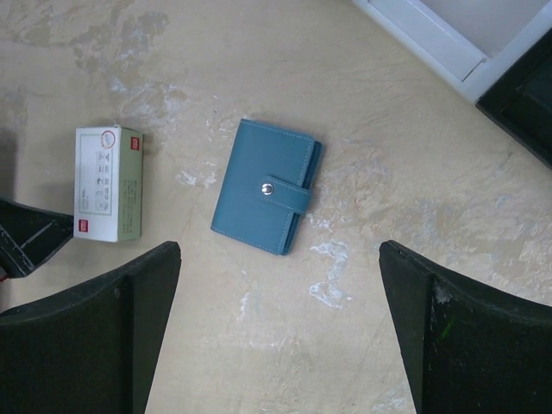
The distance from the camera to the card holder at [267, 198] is 285 mm.
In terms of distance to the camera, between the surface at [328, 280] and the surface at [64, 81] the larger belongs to the surface at [64, 81].
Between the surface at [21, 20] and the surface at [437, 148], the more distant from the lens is the surface at [21, 20].
